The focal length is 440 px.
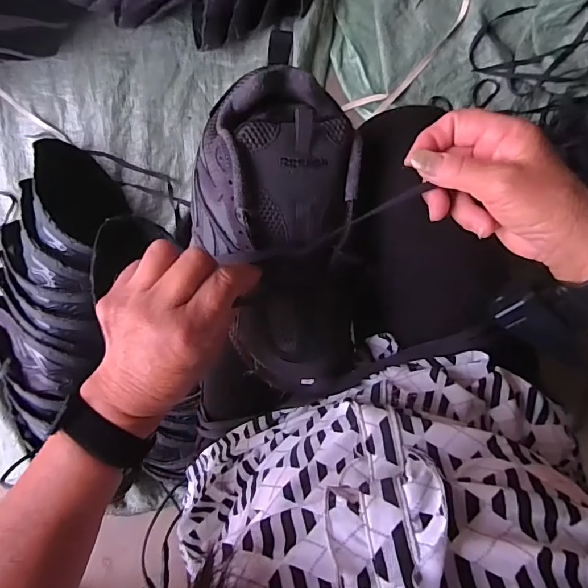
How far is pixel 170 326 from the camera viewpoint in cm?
25.9

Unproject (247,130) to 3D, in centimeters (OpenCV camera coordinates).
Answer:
(-3.1, -10.9, 29.5)

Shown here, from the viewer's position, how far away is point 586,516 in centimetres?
22.1

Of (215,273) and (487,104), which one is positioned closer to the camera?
(215,273)

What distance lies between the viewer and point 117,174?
758mm

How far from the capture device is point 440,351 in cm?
36.1

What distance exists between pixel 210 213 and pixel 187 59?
1.722ft

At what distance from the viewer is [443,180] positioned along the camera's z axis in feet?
0.959

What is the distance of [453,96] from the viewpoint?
2.383 feet

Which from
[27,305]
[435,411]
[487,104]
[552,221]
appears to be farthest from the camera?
[487,104]

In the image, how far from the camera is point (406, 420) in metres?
0.291

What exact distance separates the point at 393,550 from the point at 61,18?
34.21 inches

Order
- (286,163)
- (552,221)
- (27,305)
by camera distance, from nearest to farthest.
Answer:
(552,221)
(286,163)
(27,305)

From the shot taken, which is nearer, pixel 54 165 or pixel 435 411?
pixel 435 411

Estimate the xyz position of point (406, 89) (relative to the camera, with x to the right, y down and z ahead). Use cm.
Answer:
(18.2, -33.1, 71.9)

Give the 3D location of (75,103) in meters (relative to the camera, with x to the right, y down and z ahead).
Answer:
(-0.368, -0.321, 0.747)

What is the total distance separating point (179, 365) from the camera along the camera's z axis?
10.64 inches

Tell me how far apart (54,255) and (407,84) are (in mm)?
603

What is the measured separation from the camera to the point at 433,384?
34.4cm

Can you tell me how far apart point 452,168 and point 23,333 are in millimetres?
647

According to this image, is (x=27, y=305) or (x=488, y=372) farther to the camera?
(x=27, y=305)

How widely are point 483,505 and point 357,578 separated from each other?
0.072 metres

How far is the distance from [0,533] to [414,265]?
1.099 ft
